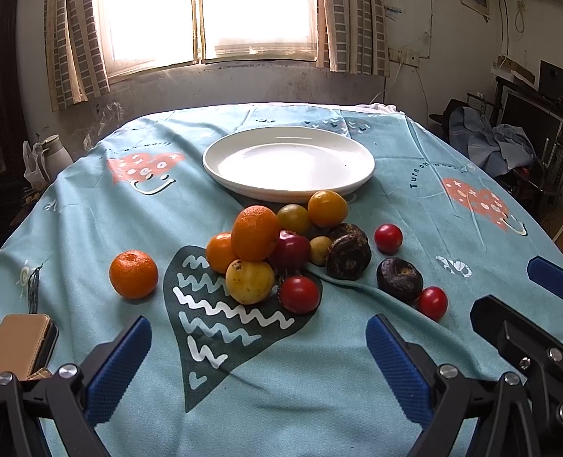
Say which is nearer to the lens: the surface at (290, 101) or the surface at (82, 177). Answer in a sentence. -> In the comparison between the surface at (290, 101) and the surface at (82, 177), the closer to the camera is the surface at (82, 177).
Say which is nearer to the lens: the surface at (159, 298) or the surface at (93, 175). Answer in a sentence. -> In the comparison between the surface at (159, 298) and the surface at (93, 175), the closer to the camera is the surface at (159, 298).
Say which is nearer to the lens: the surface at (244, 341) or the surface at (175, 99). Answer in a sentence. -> In the comparison between the surface at (244, 341) and the surface at (175, 99), the closer to the camera is the surface at (244, 341).
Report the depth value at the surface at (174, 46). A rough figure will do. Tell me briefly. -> The surface at (174, 46) is at a depth of 92 cm.
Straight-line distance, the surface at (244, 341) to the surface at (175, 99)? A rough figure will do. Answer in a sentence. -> The vector from the surface at (244, 341) to the surface at (175, 99) has a length of 125 cm.
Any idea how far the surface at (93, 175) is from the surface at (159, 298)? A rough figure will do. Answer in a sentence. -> The surface at (159, 298) lies at a distance from the surface at (93, 175) of about 32 cm.
